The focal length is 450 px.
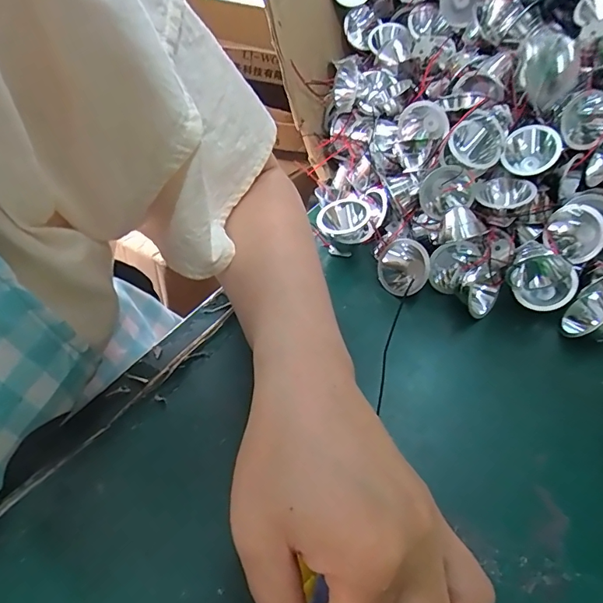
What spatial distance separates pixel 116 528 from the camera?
22.6 centimetres

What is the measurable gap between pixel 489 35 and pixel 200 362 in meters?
0.378

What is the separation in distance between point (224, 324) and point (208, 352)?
0.024 m

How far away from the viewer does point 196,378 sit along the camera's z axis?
0.294 metres

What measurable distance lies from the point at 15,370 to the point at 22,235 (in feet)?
0.199

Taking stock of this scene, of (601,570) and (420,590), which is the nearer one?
(420,590)

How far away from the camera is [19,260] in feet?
0.589

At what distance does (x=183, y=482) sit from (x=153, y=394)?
6.2 cm

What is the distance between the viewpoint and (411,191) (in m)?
0.367

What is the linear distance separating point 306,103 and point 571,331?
319 millimetres

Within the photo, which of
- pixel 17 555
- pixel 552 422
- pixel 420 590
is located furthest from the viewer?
pixel 552 422

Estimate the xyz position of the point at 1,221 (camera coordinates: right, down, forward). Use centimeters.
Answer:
(-11.1, -2.9, 16.8)

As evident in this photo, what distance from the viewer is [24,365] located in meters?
0.200

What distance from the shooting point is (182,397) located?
0.926 ft

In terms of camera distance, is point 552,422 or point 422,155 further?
point 422,155

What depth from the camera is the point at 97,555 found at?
0.216m

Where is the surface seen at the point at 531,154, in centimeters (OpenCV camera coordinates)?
(18.8, -12.0, 36.7)

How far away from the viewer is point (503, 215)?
35.2 cm

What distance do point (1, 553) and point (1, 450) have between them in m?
0.058

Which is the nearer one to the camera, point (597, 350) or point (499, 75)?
point (597, 350)

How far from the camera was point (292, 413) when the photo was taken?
160mm

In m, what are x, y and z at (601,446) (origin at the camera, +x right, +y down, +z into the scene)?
(0.183, 0.088, 0.272)

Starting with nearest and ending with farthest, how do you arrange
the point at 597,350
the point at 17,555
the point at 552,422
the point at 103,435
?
the point at 17,555 → the point at 103,435 → the point at 552,422 → the point at 597,350
